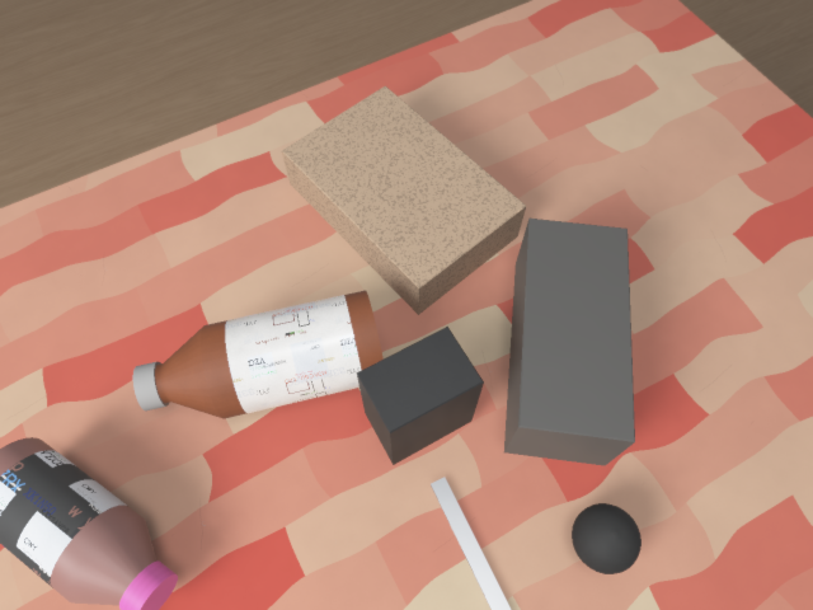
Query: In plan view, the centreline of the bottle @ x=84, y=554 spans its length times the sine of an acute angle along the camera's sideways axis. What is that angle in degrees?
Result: 57
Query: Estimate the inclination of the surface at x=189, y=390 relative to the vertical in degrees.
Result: 37
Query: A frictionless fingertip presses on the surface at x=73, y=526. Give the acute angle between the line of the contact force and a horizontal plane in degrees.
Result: 77
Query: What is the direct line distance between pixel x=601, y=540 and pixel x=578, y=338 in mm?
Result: 118
